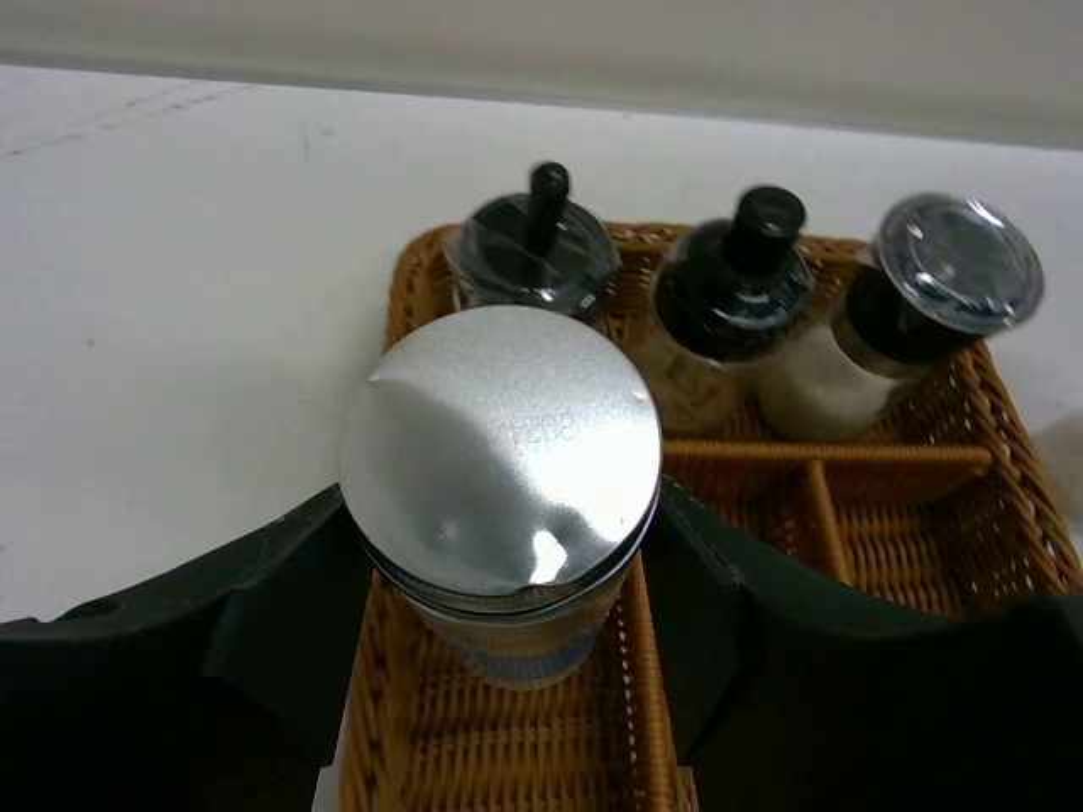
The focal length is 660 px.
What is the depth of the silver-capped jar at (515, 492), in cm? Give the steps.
True span ≈ 5.7 cm
Edge pixels: (345, 415), (638, 548)
Span in the image = √((638 - 345)² + (548 - 415)²) = 322 px
Depth = focal length × true span / span in the image = 660 × 5.7 / 322 = 11.7 cm
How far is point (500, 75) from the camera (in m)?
0.495
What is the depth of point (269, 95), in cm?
45.6
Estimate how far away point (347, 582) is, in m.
0.122
